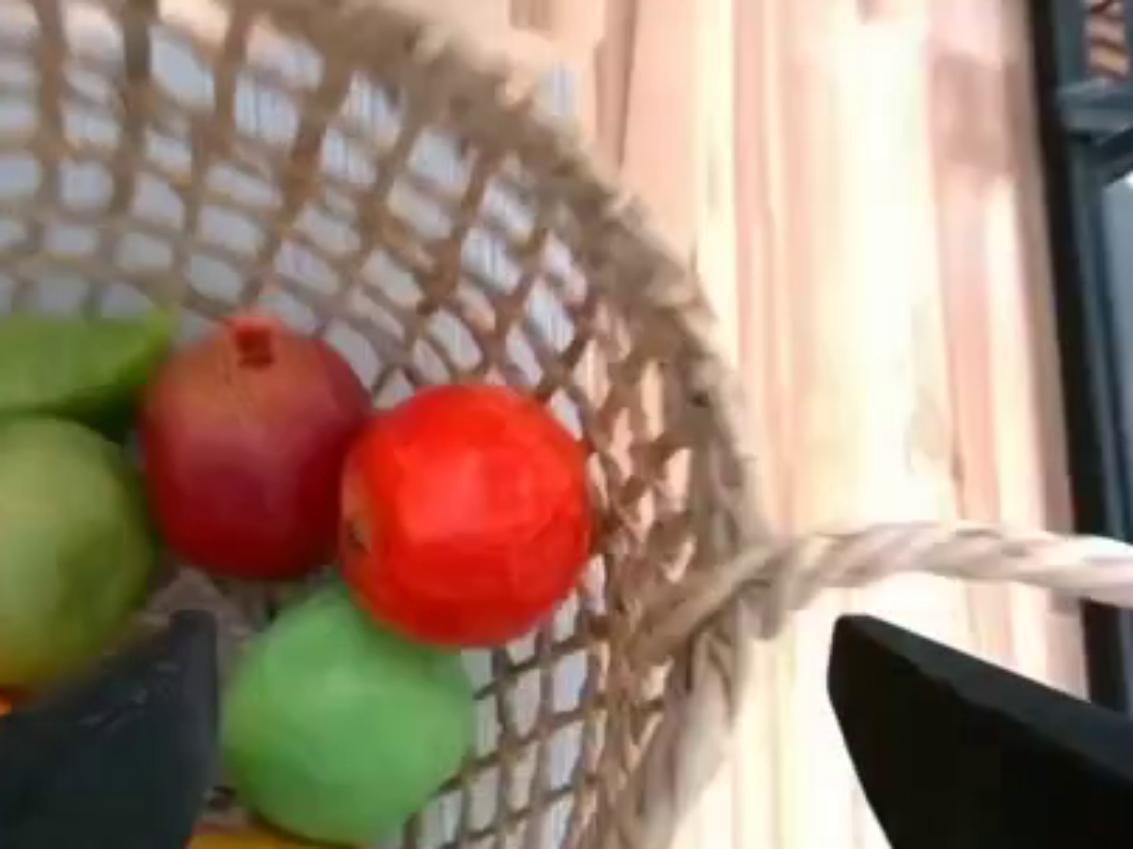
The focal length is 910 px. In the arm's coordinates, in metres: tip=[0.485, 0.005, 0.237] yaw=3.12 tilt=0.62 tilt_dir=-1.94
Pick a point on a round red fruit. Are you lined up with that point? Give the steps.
Round red fruit: pixel (465, 470)
Where the gripper would land if lowered vertically: (367, 678)
Gap right in the picture ≈ 0.021 m
Gap up in the picture ≈ 0.054 m
Picture right, in the arm's axes = (cos(yaw), sin(yaw)) = (cos(3.12), sin(3.12)) = (-1.000, 0.022)
Picture up, in the arm's axes = (-sin(yaw), cos(yaw)) = (-0.022, -1.000)
Move = gap right × picture right + gap up × picture up = 0.021 × (-1.000, 0.022) + 0.054 × (-0.022, -1.000) = (-0.022, -0.054) m
Target = tip + move = (0.485, 0.005) + (-0.022, -0.054) = (0.463, -0.049) m
Distance to move = √((-0.022)² + (-0.054)²) = 0.058 m
Lined up (within 0.02 m)? 0.058 ≥ 0.02, so no
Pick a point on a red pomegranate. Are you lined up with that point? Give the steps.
Red pomegranate: pixel (257, 411)
Where the gripper would land if lowered vertically: (367, 678)
Gap right in the picture ≈ -0.034 m
Gap up in the picture ≈ 0.075 m
Picture right, in the arm's axes = (cos(yaw), sin(yaw)) = (cos(3.12), sin(3.12)) = (-1.000, 0.022)
Picture up, in the arm's axes = (-sin(yaw), cos(yaw)) = (-0.022, -1.000)
Move = gap right × picture right + gap up × picture up = -0.034 × (-1.000, 0.022) + 0.075 × (-0.022, -1.000) = (0.032, -0.076) m
Target = tip + move = (0.485, 0.005) + (0.032, -0.076) = (0.517, -0.071) m
Distance to move = √(0.032² + (-0.076)²) = 0.082 m
Lined up (within 0.02 m)? 0.082 ≥ 0.02, so no
